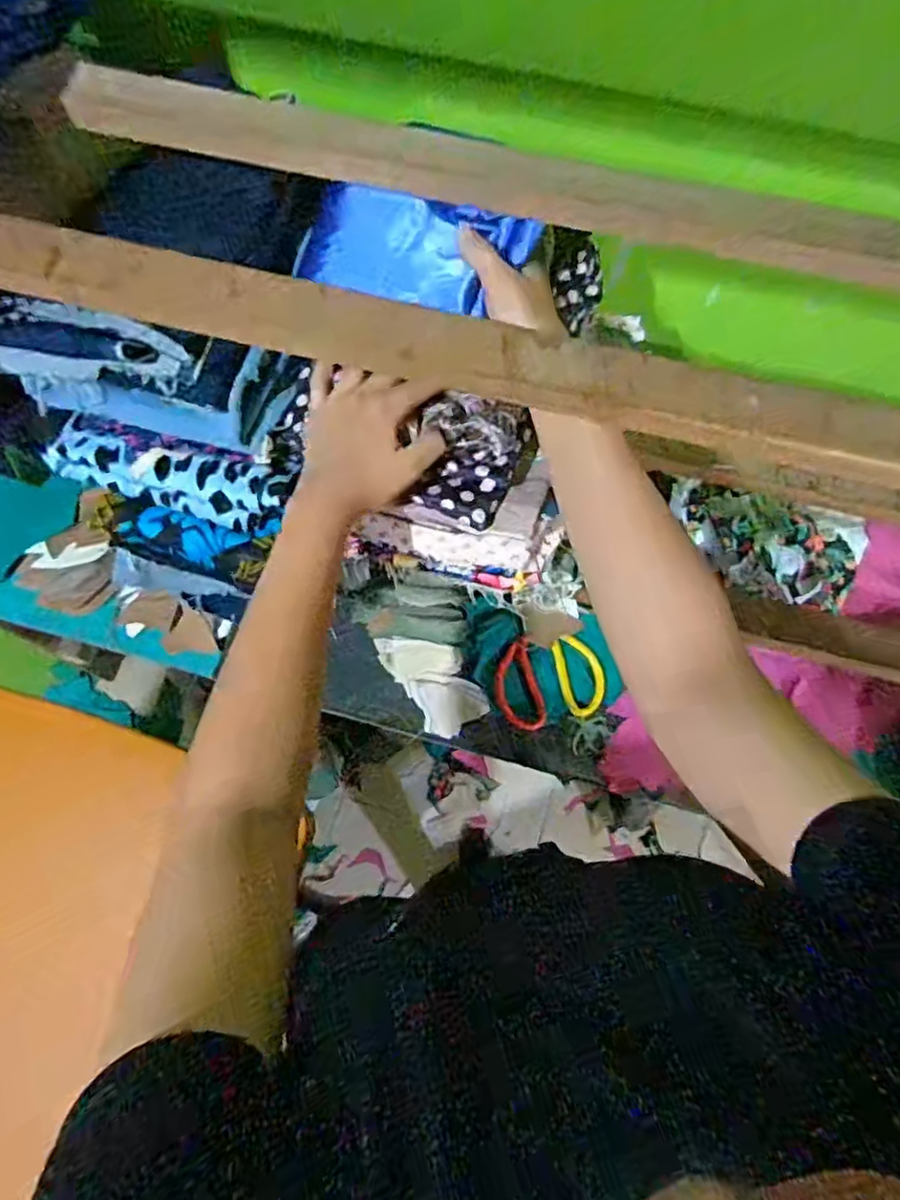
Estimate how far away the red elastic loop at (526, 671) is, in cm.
75.5
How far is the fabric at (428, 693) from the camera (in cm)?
77.2
